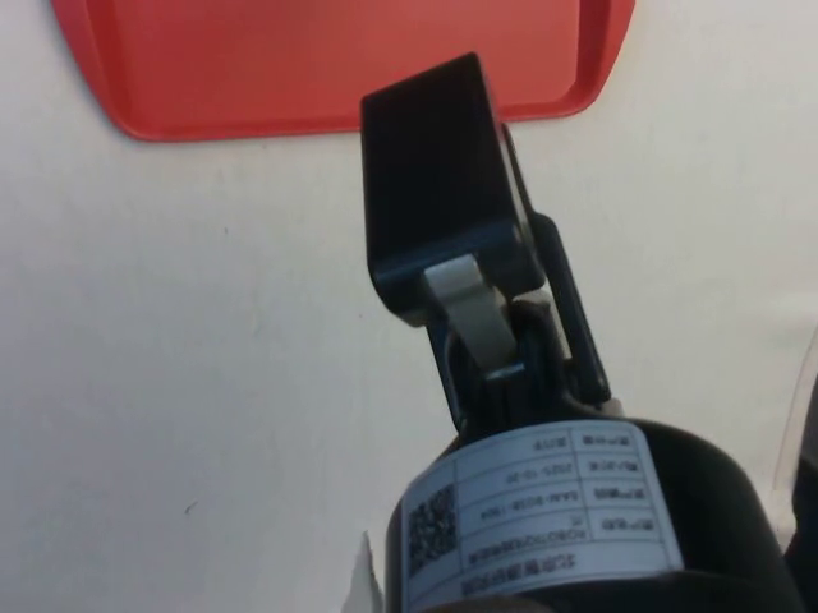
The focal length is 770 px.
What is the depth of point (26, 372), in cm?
59.6
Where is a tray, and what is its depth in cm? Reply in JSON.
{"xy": [320, 64], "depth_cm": 54.8}
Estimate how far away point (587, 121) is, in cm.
59.7
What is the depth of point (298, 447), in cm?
66.0
